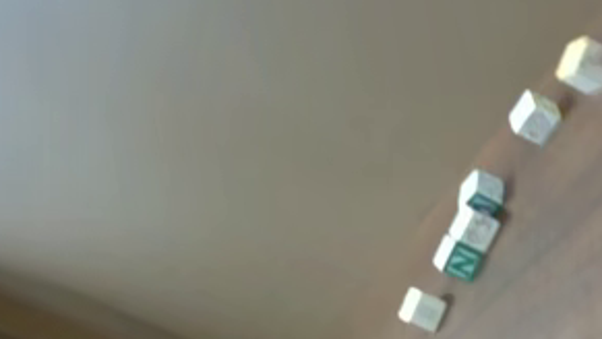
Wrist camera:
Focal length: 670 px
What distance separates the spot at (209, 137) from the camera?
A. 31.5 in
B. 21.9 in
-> A
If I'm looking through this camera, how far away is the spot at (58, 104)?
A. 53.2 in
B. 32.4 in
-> B
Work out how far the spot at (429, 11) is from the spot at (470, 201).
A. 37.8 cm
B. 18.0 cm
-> B
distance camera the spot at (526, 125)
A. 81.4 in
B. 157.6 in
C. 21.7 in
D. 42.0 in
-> C
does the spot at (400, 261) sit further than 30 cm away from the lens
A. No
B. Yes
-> B
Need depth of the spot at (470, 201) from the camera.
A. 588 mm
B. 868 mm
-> A
